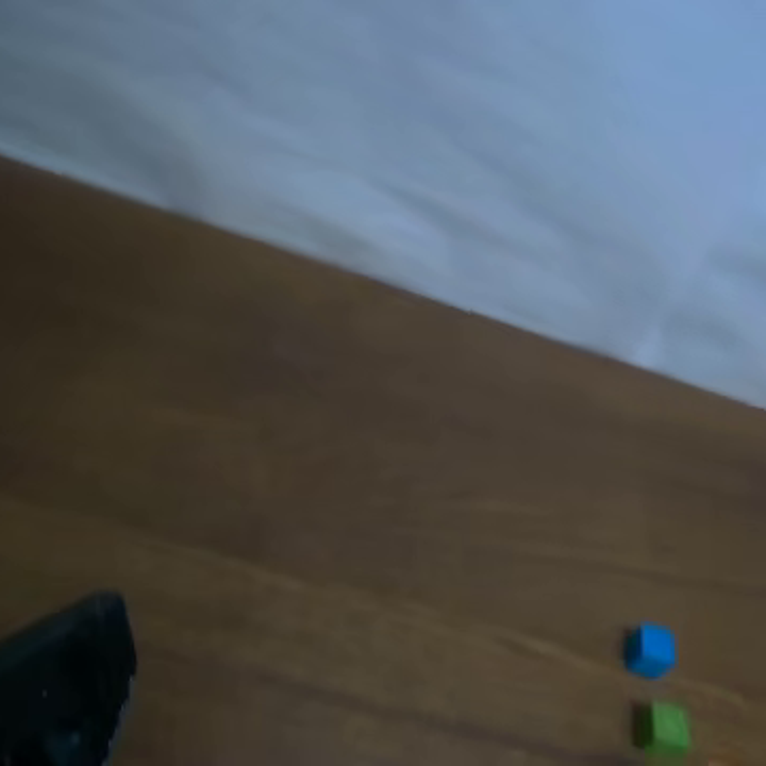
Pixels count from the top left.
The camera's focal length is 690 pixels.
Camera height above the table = 44.1 cm
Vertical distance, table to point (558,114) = 23.7 cm
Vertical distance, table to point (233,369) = 0.0 cm
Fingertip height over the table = 35.4 cm
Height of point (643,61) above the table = 30.7 cm
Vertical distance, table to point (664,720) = 2.9 cm
